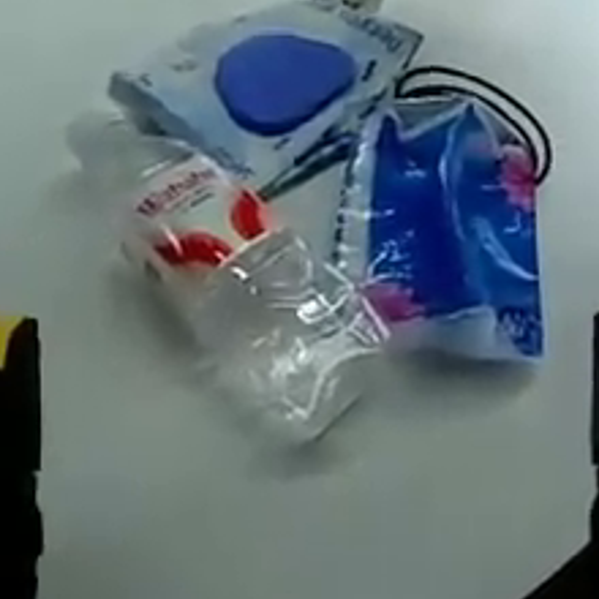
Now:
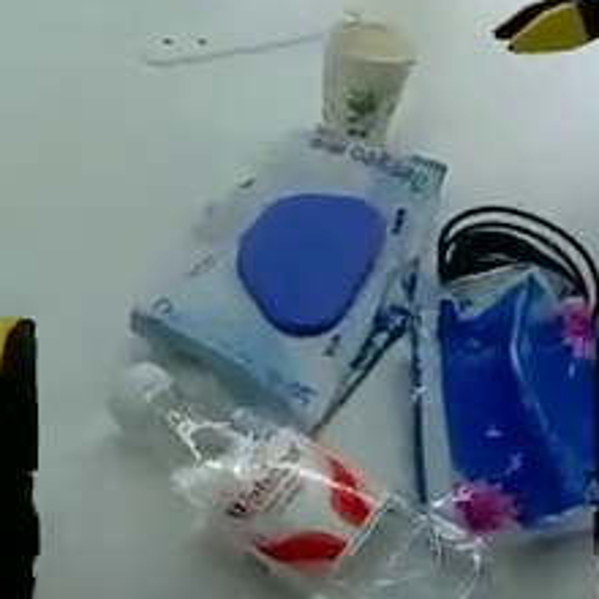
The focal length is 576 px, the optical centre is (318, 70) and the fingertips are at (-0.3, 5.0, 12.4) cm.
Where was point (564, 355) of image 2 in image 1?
[499, 197]
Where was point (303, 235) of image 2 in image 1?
[278, 64]
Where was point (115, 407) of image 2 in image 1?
[77, 143]
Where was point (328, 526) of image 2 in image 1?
[221, 233]
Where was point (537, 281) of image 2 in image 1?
[476, 114]
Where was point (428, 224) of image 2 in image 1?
[395, 75]
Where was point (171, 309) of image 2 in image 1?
[148, 82]
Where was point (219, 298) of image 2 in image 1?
[192, 90]
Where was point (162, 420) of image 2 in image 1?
[113, 151]
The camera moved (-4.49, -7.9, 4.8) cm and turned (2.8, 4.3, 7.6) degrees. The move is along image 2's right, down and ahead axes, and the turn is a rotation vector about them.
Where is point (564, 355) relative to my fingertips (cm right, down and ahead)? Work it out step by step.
Same point in image 1: (499, 197)
Lens distortion: too large to triangulate
Depth ≈ 25.1 cm
Right of the camera ≈ 12.7 cm
Down from the camera ≈ 14.7 cm
From the fingertips = (right, down, depth) - fingertips = (12.7, 14.7, 25.1) - (-0.3, 5.0, 12.4) = (13.0, 9.7, 12.7) cm
Is that point where the fingertips would close? no
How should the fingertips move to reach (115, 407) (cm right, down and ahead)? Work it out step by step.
Same point in image 1: (77, 143)
Lens distortion: too large to triangulate
Depth ≈ 19.2 cm
Right of the camera ≈ -8.2 cm
Down from the camera ≈ 13.5 cm
From the fingertips = (right, down, depth) - fingertips = (-8.2, 13.5, 19.2) - (-0.3, 5.0, 12.4) = (-7.9, 8.5, 6.8) cm
Is that point where the fingertips would close? no
